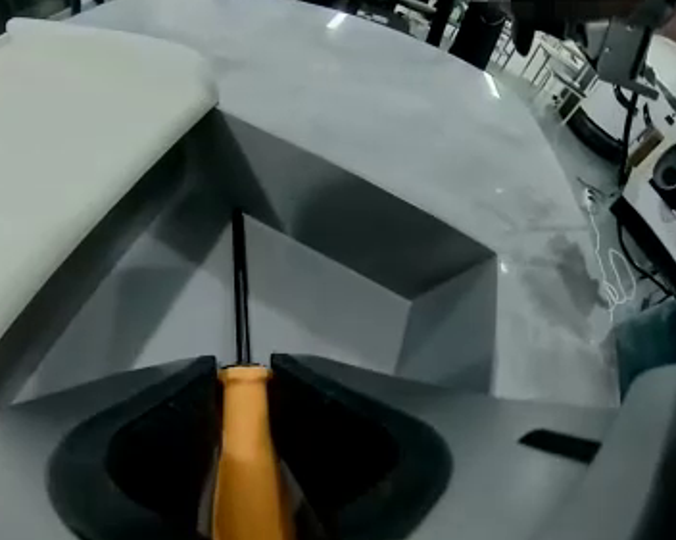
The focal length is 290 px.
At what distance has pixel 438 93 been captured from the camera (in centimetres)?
30.1

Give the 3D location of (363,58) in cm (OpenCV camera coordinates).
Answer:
(4.5, -23.8, 28.8)

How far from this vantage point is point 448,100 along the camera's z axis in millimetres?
299

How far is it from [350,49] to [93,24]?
33.2 centimetres

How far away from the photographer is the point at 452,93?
0.31m

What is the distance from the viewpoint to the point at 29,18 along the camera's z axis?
91.2cm

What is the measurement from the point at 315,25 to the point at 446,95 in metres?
0.19

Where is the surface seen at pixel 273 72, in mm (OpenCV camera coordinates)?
(-50, -184, 226)

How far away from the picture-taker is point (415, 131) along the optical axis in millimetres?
250

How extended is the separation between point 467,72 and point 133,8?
0.48 m

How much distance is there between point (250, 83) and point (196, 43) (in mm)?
97

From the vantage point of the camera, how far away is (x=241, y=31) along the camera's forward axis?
24.7 centimetres

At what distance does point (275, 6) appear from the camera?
1.011 ft

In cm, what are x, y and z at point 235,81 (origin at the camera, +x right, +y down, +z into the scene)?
(-8.0, -16.2, 20.3)

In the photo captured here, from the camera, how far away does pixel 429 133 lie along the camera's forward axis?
25.6cm

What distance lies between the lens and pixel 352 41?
306 millimetres
